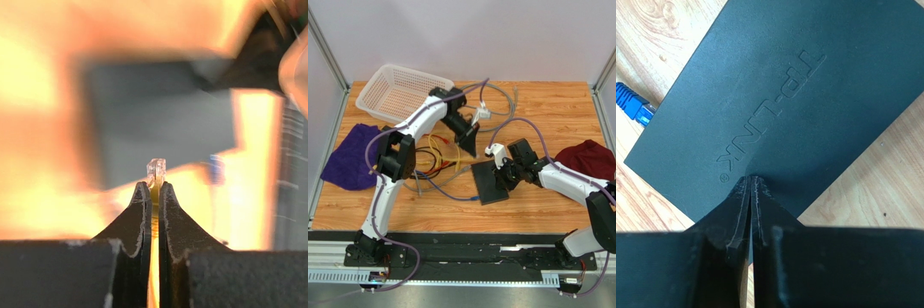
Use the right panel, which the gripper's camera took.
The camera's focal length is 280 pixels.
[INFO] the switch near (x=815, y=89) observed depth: 13.7 centimetres.
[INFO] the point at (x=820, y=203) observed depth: 17.7 centimetres.
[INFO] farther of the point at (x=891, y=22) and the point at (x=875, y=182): The point at (x=875, y=182).
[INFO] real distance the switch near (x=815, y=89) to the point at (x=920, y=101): 6.2 centimetres.
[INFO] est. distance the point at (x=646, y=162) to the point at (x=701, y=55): 7.0 centimetres.
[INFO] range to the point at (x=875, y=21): 12.6 centimetres.
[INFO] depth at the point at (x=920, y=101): 15.5 centimetres.
